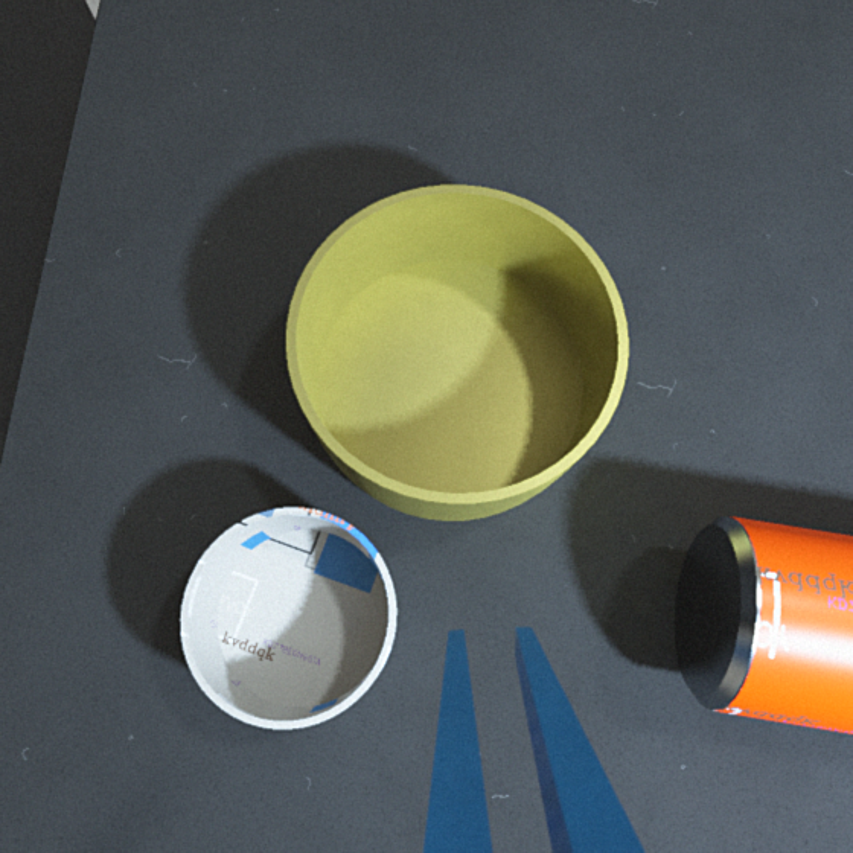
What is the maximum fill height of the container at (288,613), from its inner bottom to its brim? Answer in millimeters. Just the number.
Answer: 39
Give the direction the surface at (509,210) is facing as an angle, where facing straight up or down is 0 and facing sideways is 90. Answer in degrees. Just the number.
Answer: 89
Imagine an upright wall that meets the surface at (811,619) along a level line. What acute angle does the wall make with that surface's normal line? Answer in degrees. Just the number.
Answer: 1
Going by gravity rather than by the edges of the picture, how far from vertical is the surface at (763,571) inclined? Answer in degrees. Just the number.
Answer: 70
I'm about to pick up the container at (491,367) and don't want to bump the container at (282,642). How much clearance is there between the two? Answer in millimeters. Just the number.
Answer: 17
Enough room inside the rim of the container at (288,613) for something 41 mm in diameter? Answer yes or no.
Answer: yes
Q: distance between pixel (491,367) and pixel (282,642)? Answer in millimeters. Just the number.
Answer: 155
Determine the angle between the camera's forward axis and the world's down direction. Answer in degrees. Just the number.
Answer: 16
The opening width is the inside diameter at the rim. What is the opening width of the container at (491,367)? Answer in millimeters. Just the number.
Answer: 129
